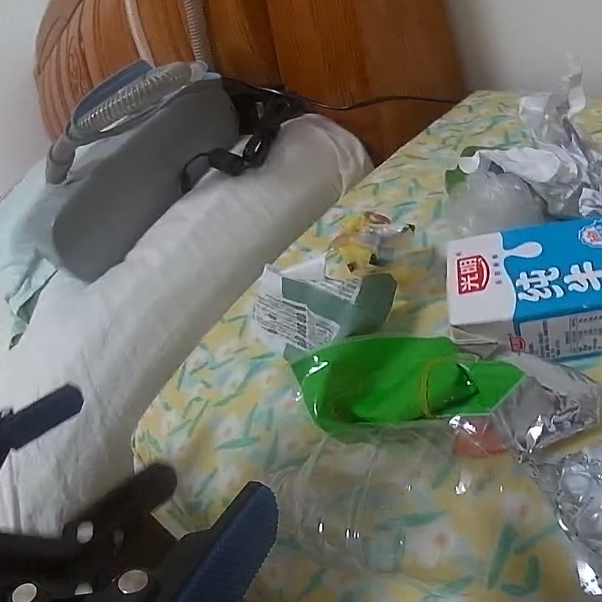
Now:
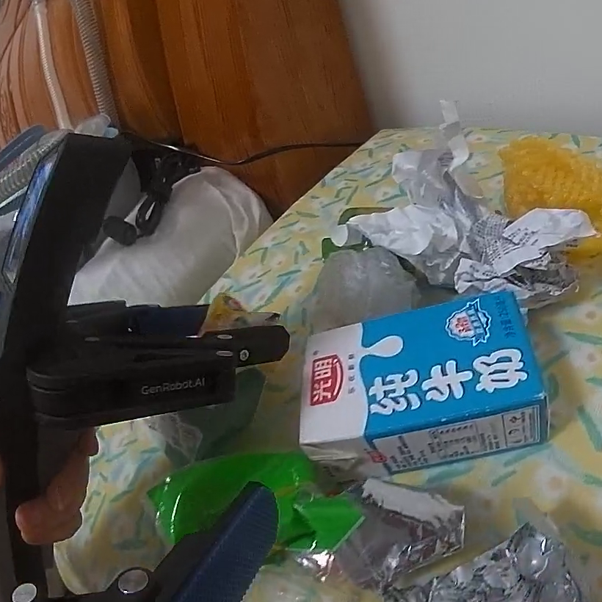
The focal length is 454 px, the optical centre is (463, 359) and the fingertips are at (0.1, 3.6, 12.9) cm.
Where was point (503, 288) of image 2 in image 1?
out of view
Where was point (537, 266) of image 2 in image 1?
out of view
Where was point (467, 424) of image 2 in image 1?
out of view
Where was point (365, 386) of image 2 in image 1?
[512, 279]
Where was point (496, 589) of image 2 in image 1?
out of view
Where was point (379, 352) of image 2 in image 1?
[520, 253]
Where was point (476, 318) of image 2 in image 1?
out of view
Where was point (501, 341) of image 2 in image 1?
out of view
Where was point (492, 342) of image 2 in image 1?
out of view
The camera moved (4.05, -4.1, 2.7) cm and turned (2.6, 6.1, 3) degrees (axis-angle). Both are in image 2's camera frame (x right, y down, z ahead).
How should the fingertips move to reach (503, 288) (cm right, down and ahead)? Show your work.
Match in image 1: out of view, so can't triangulate
Depth: about 22.9 cm
Right of the camera = (x - centre x) * depth / focal length = (503 - 463) * 22.9 / 454 = 2.0 cm
Down from the camera = (y - centre y) * depth / focal length = (288 - 359) * 22.9 / 454 = -3.6 cm
From the fingertips = (right, down, depth) - fingertips = (2.0, -3.6, 22.9) - (0.1, 3.6, 12.9) = (1.9, -7.2, 10.0) cm
Is that point where the fingertips would close? no
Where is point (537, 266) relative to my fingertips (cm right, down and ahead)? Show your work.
Match in image 1: out of view, so can't triangulate
Depth: about 21.6 cm
Right of the camera = (x - centre x) * depth / focal length = (537 - 463) * 21.6 / 454 = 3.5 cm
Down from the camera = (y - centre y) * depth / focal length = (266 - 359) * 21.6 / 454 = -4.4 cm
From the fingertips = (right, down, depth) - fingertips = (3.5, -4.4, 21.6) - (0.1, 3.6, 12.9) = (3.4, -8.0, 8.7) cm
Is that point where the fingertips would close? no
